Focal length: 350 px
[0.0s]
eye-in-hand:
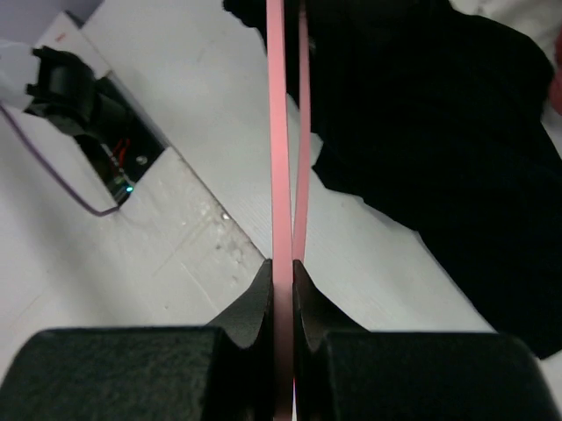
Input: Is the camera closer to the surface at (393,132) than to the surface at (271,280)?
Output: No
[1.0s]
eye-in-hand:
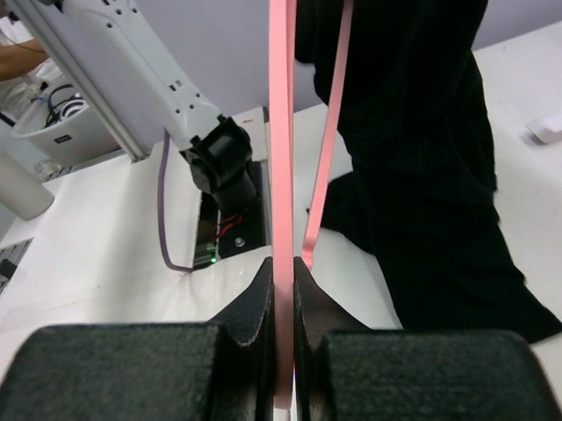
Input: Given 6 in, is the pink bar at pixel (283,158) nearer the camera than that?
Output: Yes
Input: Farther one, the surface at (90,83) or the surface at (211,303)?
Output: surface at (90,83)
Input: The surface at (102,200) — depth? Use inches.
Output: 27.9
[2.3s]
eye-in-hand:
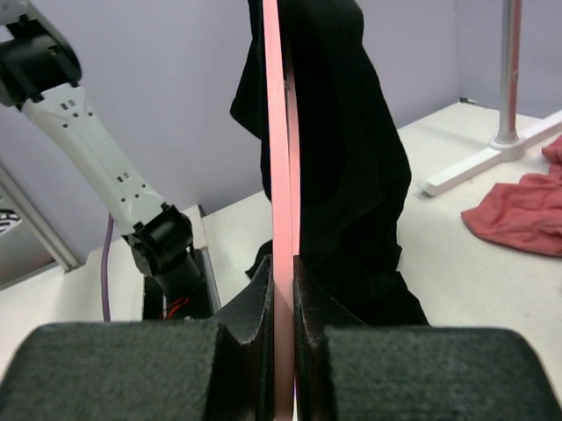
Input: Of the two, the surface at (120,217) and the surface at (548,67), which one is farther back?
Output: surface at (548,67)
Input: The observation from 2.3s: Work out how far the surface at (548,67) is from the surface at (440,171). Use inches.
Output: 13.3
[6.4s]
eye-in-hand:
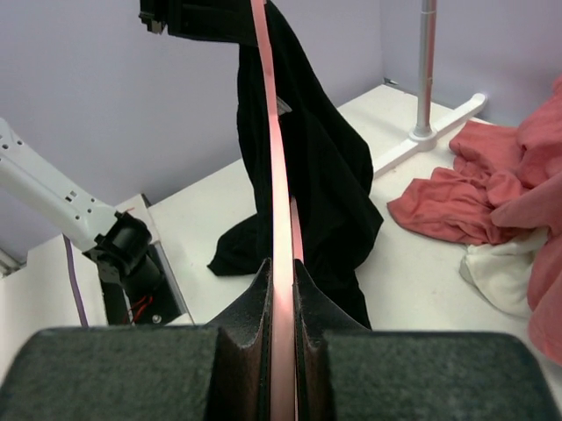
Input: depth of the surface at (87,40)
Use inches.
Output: 24.1
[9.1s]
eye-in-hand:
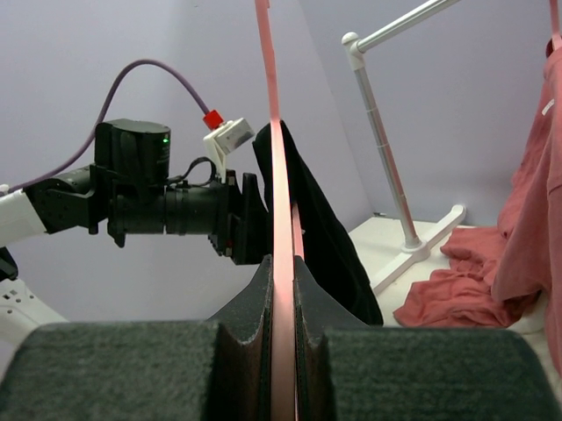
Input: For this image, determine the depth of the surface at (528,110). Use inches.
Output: 24.1
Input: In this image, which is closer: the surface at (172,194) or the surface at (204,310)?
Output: surface at (172,194)
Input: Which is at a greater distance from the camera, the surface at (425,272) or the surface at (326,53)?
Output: surface at (326,53)
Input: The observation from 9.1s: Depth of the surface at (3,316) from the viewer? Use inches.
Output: 17.6
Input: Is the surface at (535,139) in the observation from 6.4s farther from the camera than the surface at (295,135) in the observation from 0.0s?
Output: Yes
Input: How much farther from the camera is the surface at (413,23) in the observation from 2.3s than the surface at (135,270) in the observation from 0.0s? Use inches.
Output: 12.0
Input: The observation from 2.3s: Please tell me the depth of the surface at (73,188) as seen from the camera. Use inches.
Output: 28.2
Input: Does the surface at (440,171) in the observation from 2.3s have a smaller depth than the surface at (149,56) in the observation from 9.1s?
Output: Yes
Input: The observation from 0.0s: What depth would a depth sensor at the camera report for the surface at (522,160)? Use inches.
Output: 11.2
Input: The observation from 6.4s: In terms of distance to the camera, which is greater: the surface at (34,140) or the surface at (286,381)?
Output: surface at (34,140)
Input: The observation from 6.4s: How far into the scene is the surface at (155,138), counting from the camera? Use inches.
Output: 30.1
